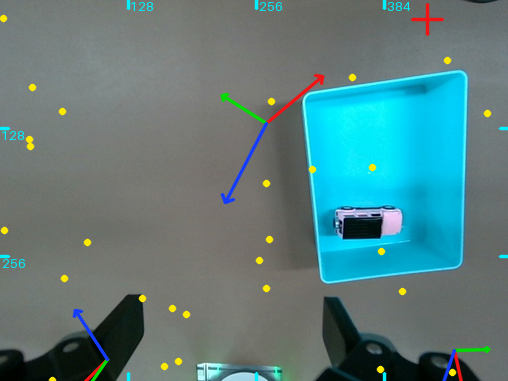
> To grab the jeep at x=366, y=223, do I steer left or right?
Right
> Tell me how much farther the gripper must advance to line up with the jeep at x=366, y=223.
38.1 cm
